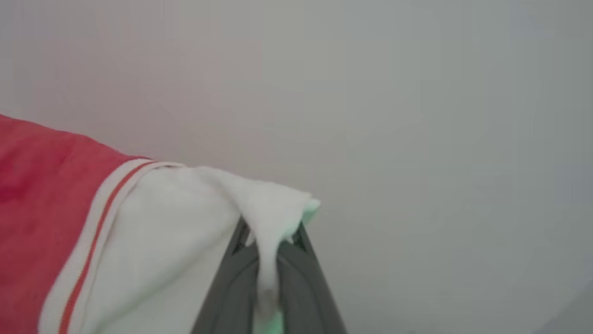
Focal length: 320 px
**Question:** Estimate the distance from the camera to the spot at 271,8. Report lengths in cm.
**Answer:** around 23.5 cm

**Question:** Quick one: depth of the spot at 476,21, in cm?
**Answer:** around 23.7 cm

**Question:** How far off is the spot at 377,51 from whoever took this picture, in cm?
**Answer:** around 24.9 cm

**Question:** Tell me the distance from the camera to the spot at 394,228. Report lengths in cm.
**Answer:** around 33.3 cm

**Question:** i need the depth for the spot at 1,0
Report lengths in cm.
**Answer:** around 23.2 cm

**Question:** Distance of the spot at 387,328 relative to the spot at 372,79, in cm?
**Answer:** around 30.4 cm

